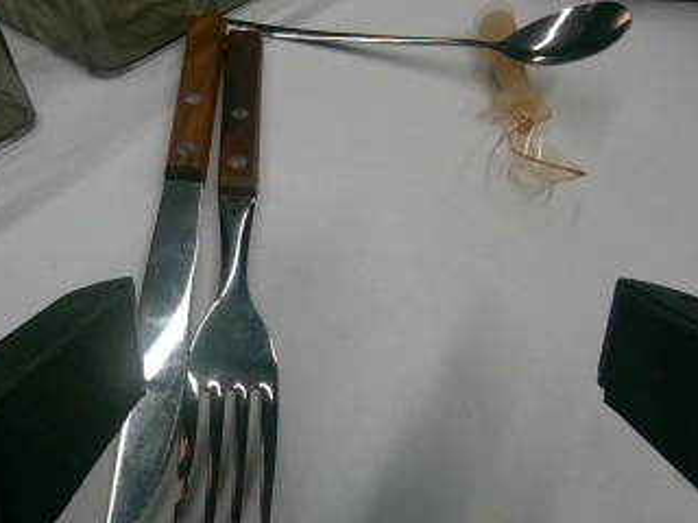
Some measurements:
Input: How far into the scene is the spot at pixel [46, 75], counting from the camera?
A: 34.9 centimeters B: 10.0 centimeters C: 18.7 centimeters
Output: C
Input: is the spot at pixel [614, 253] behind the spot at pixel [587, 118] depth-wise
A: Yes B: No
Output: B
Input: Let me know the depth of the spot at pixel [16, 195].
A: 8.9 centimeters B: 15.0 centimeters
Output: B
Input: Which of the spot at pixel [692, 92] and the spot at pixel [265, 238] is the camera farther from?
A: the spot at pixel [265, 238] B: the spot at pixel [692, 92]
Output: B
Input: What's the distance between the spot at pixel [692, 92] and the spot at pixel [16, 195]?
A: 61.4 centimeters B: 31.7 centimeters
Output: B
